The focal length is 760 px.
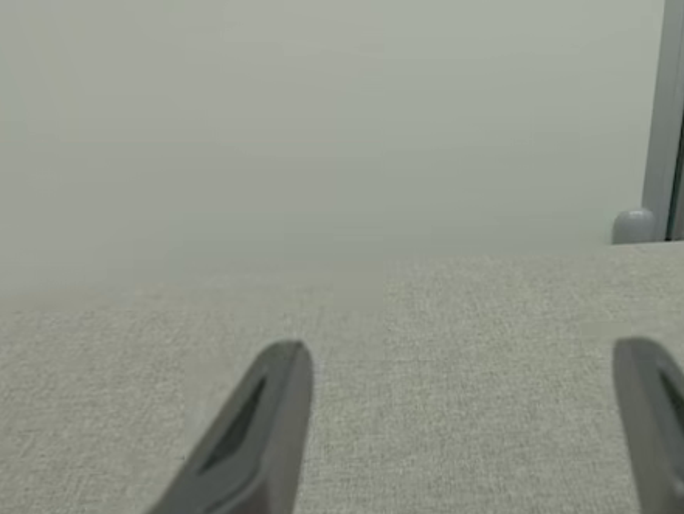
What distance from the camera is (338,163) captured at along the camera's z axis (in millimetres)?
712

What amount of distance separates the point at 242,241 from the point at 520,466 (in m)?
0.540

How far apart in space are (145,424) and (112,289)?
14.0 cm

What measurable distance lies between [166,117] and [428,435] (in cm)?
50.5

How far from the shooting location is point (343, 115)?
27.25 inches

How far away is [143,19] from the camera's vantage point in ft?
2.182

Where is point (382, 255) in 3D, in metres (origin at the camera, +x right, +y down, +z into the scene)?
(0.041, -0.001, 0.755)

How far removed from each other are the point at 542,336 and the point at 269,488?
0.839ft

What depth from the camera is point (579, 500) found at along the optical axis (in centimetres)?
22.8

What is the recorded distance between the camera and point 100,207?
29.58 inches

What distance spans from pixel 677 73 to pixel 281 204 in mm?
380

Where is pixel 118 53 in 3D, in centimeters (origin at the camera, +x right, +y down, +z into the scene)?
(-17.9, -16.6, 68.1)

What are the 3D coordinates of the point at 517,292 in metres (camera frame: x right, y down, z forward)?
(0.084, 0.017, 0.359)

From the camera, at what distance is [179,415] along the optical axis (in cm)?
30.2

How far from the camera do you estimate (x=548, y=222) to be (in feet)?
2.394

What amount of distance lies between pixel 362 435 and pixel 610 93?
501 mm

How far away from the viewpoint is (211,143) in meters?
0.713

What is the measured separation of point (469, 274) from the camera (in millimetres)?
385
